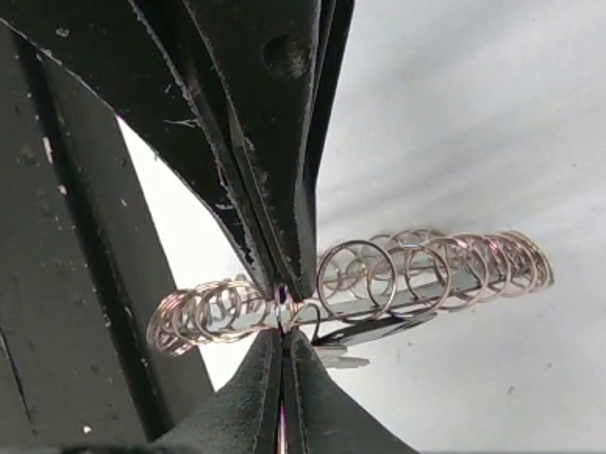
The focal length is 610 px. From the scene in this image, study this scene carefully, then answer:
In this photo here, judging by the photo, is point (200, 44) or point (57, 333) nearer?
point (200, 44)

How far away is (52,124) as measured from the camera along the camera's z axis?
1.124 feet

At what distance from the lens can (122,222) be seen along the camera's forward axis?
0.330m

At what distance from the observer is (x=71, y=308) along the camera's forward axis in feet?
1.053

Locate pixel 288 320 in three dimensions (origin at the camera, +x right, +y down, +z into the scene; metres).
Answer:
(-0.004, 0.025, 0.159)

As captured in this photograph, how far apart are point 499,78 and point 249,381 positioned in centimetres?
23.7

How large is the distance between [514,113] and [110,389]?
0.244 m

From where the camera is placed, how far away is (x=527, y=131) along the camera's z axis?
290mm

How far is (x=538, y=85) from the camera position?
29.2cm

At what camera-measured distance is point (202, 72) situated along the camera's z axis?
0.345 ft

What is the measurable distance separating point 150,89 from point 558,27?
0.248 meters

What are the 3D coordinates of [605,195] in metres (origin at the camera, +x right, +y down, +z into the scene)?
(0.137, -0.014, 0.281)

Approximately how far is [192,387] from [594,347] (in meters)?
0.194

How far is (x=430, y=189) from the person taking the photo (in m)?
0.296

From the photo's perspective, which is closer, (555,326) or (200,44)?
(200,44)

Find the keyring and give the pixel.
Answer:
(438, 272)

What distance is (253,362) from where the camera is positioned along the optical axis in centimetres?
11.6

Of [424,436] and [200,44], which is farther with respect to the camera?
[424,436]
